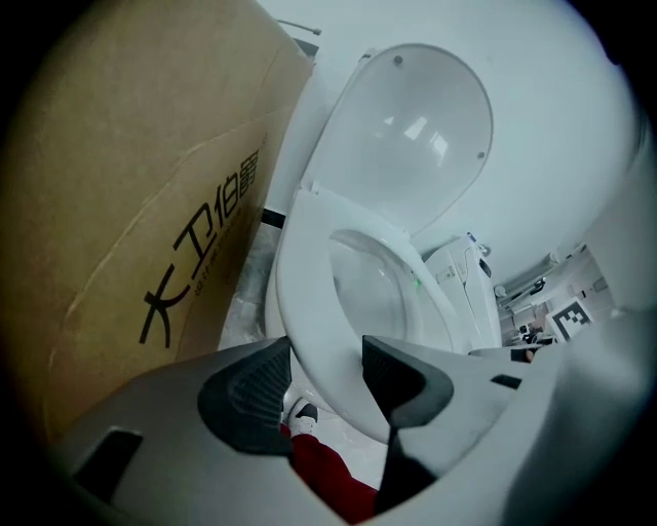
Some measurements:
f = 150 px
the spot at (470, 258) distance from viewpoint: 59.5 cm
closer to camera (the spot at (316, 182) vs the spot at (333, 134)): The spot at (333, 134)
the spot at (464, 190) farther than the spot at (185, 282) by: 14.8 cm
estimated depth of the spot at (381, 272): 42.9 cm
the spot at (437, 269) depth from viewpoint: 74.0 cm
measured distance the spot at (185, 282) to the spot at (437, 269): 97.2 cm
